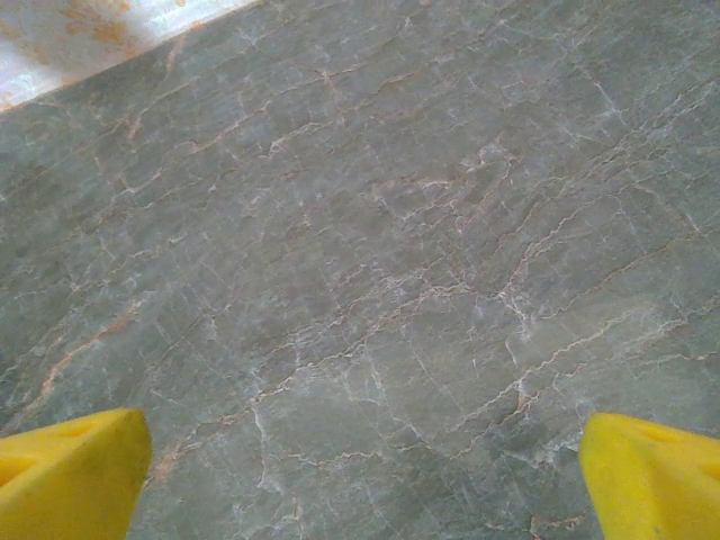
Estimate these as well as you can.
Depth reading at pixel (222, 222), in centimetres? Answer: Around 29.2cm.
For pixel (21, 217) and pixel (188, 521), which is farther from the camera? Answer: Pixel (21, 217).
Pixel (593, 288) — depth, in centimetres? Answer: Around 21.0cm.
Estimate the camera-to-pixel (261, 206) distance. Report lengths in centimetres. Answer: Around 28.7cm.
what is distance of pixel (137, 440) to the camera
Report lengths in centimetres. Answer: Around 9.0cm.
